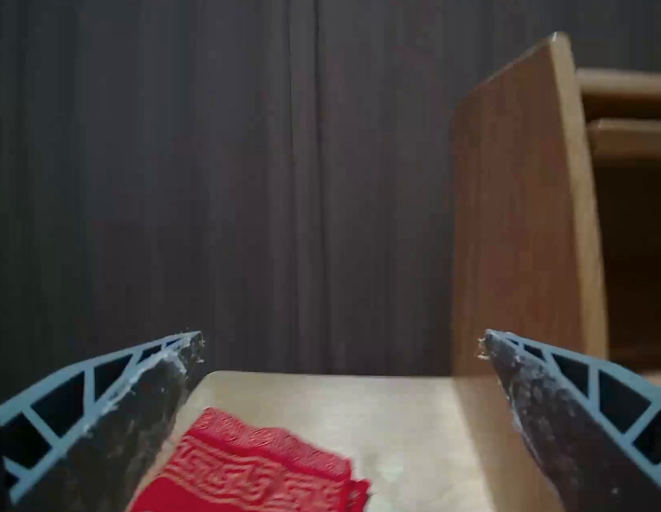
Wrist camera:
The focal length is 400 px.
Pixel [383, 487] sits 0.371 m from the camera.
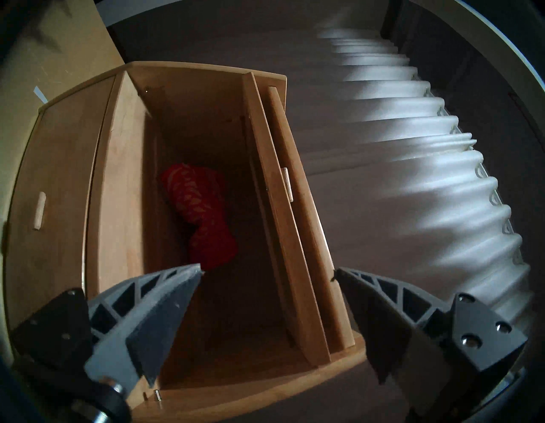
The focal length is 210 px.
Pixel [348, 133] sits 1.395 m from the camera.
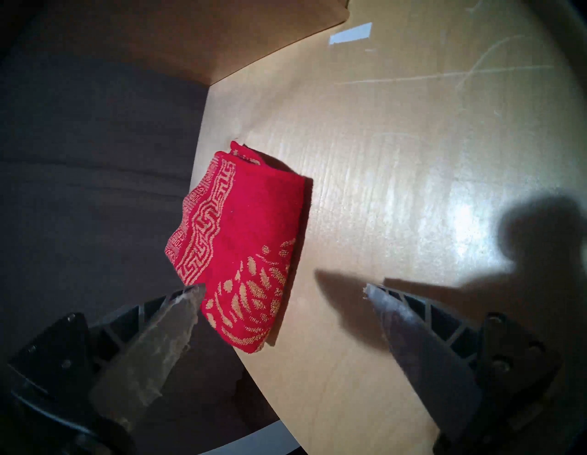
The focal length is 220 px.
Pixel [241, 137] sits 0.291 m from the camera.
